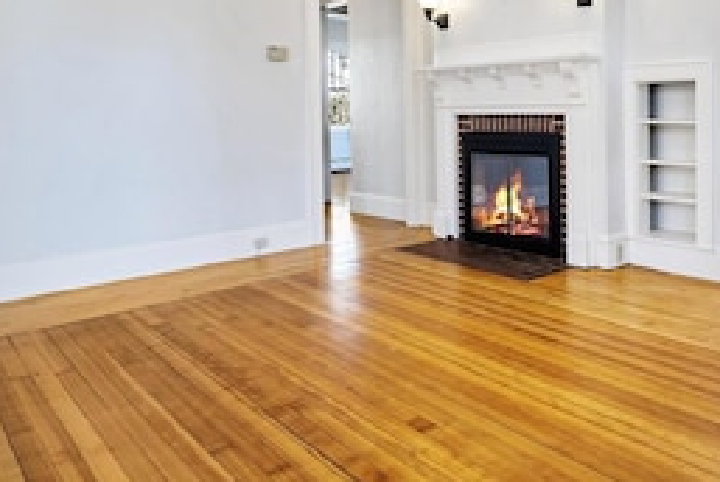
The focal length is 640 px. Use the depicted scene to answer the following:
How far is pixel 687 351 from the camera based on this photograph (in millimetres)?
2519

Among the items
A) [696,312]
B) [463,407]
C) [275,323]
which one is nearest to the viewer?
[463,407]

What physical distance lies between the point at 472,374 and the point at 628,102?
2.11m

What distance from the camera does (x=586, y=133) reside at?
3.81 metres

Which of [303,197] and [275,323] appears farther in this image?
[303,197]

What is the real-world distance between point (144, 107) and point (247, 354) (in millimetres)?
2247

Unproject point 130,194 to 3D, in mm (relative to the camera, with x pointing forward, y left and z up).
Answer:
(4804, 1329, 364)

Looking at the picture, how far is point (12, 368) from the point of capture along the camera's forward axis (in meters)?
3.41

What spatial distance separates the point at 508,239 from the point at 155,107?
251 cm

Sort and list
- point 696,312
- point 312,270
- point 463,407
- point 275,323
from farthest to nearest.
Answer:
point 312,270 > point 275,323 > point 696,312 > point 463,407

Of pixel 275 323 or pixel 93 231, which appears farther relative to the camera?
pixel 93 231

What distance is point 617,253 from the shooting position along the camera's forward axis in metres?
3.91

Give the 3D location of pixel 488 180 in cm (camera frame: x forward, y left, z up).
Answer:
(480, -99, 45)

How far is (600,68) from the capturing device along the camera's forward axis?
365 cm

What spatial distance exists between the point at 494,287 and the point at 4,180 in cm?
284

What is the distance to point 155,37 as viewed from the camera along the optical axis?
4.68 meters

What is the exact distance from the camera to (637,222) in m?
3.89

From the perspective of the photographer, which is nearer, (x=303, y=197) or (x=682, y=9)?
(x=682, y=9)

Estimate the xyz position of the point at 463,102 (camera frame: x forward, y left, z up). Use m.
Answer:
(4.84, -0.81, 1.06)

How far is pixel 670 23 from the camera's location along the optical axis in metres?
3.35

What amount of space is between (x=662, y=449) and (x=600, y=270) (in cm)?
214

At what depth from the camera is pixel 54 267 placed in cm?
465

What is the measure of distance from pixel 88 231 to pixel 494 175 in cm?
255
